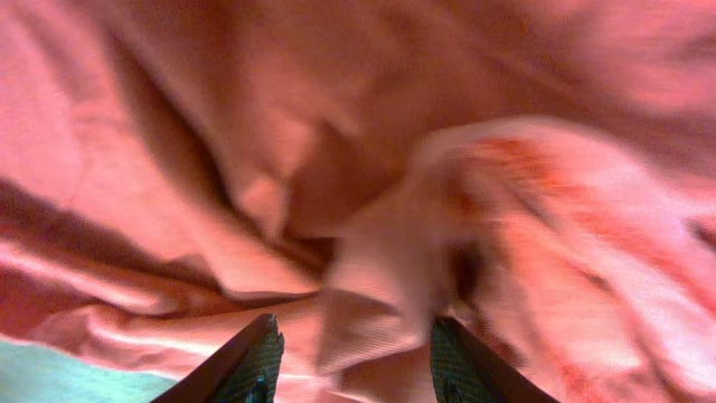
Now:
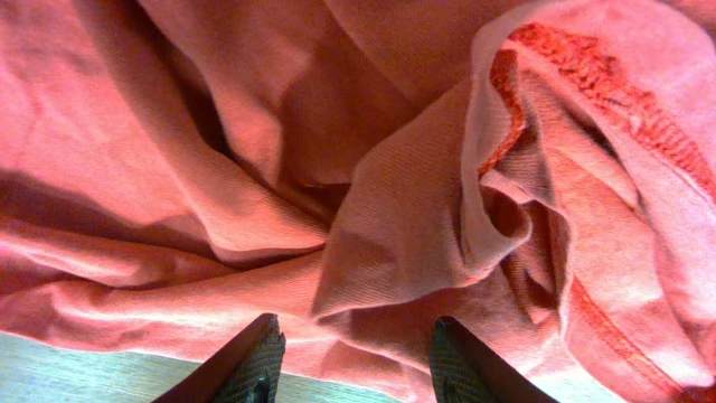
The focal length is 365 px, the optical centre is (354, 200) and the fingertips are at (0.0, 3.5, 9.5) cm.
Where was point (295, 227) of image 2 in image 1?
[291, 275]
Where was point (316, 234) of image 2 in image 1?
[308, 282]
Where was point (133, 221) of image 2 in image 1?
[157, 257]
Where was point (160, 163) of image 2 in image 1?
[181, 212]
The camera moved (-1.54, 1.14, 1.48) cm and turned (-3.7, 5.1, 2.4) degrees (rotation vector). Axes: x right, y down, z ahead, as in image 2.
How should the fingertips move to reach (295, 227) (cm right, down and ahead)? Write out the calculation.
In image 1: (291, 275)
Lens distortion: small
With the camera's turn undone = (291, 275) rotated by (3.7, -5.1, -2.4) degrees = (261, 255)
Shift in x = 261 - 295 = -34 px
Pixels from centre = 261 - 354 = -93 px
Depth = (focal length × move right - pixels from centre × move ahead) / shift = (365 × (-1.54) - (-93) × 1.48) / (-34) = (-562.1 - (-137.64)) / (-34) = -424.46 / (-34) = 12.5 cm
Right of the camera = (x - centre x) × depth / focal length = (295 - 354) × 12.5 / 365 = -2.0 cm
Down from the camera = (y - centre y) × depth / focal length = (227 - 200) × 12.5 / 365 = 0.9 cm
From the fingertips = (right, down, depth) - fingertips = (-2.0, 0.9, 12.5) - (0.0, 3.5, 9.5) = (-2.0, -2.6, 3.0) cm
Between the fingers? no
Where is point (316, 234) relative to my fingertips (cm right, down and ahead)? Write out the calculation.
In image 1: (308, 282)
Lens distortion: small
With the camera's turn undone = (308, 282) rotated by (3.7, -5.1, -2.4) degrees = (278, 261)
Shift in x = 278 - 316 = -38 px
Pixels from centre = 278 - 354 = -76 px
Depth = (focal length × move right - pixels from centre × move ahead) / shift = (365 × (-1.54) - (-76) × 1.48) / (-38) = (-562.1 - (-112.48)) / (-38) = -449.62 / (-38) = 11.8 cm
Right of the camera = (x - centre x) × depth / focal length = (316 - 354) × 11.8 / 365 = -1.2 cm
Down from the camera = (y - centre y) × depth / focal length = (234 - 200) × 11.8 / 365 = 1.1 cm
From the fingertips = (right, down, depth) - fingertips = (-1.2, 1.1, 11.8) - (0.0, 3.5, 9.5) = (-1.2, -2.4, 2.3) cm
Between the fingers? no
